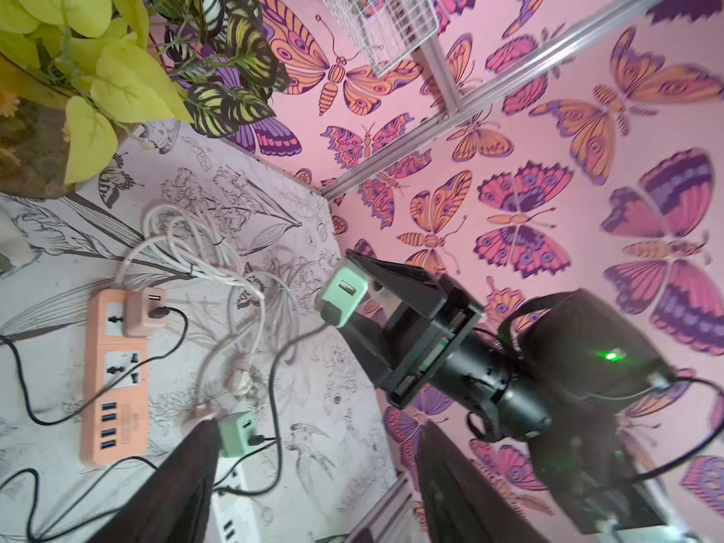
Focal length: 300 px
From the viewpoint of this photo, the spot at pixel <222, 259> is 473 millimeters away.
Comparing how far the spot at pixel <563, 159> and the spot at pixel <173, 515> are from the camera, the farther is the spot at pixel <563, 159>.
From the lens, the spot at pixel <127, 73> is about 167 millimeters away.
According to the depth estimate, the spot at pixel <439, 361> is 238 millimeters from the camera.
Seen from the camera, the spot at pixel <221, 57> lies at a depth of 288 millimeters.
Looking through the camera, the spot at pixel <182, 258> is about 403 millimeters away.
